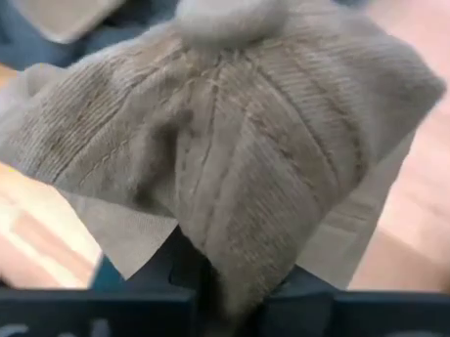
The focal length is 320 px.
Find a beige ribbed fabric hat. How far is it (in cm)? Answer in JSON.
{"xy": [216, 126], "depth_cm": 7.3}
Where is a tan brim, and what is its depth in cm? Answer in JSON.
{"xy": [65, 19], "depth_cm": 37.3}
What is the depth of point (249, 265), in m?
0.069
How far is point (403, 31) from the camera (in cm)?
34.6
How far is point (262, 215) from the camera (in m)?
0.070
